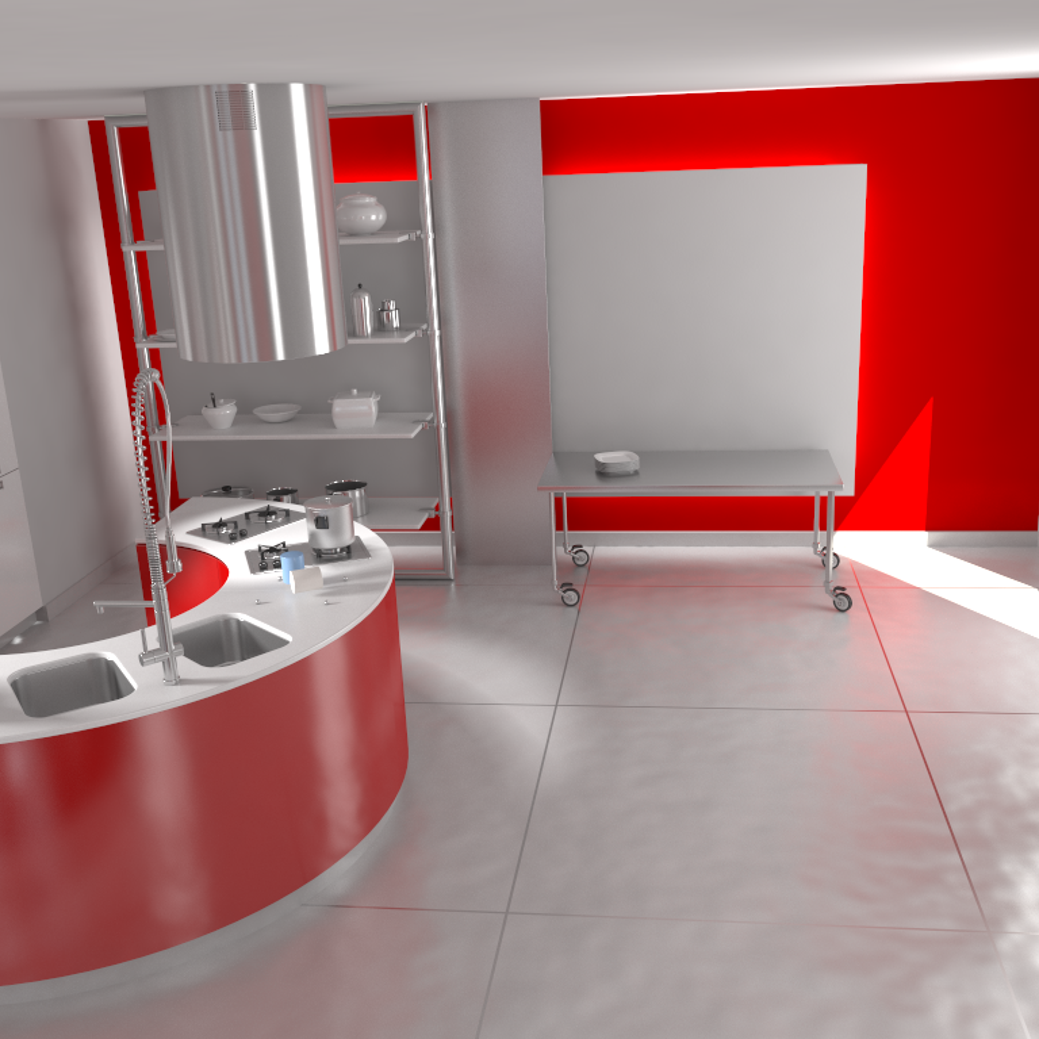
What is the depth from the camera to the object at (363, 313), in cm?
633.7
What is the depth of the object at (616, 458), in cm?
642.9
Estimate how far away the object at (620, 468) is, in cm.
644.1
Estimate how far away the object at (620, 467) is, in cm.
643.8
